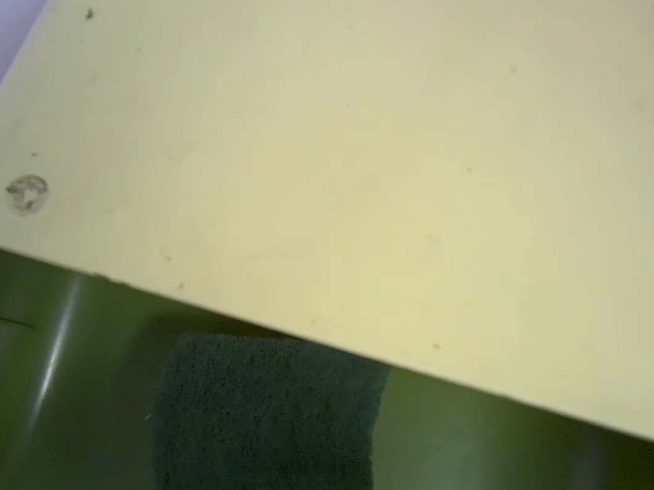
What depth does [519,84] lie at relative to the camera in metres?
0.108

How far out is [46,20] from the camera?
0.102 metres

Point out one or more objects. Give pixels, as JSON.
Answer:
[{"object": "sponge", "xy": [266, 478]}]

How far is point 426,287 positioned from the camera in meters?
0.086

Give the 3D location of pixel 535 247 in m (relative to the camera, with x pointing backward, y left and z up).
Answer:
(-0.093, -0.041, -0.001)

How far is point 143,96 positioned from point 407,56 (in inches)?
2.47

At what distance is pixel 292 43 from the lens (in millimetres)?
106

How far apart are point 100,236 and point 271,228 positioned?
1.40 inches

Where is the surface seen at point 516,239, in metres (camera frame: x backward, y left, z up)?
(-0.093, -0.038, 0.000)

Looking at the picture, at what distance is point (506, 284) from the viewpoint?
0.089 meters

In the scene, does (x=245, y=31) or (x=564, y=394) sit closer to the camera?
(x=564, y=394)

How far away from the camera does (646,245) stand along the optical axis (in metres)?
0.096

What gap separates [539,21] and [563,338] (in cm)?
7.3

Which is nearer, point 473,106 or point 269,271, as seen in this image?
point 269,271

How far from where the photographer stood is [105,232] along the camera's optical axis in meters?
0.081

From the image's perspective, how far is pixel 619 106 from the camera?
4.28 inches
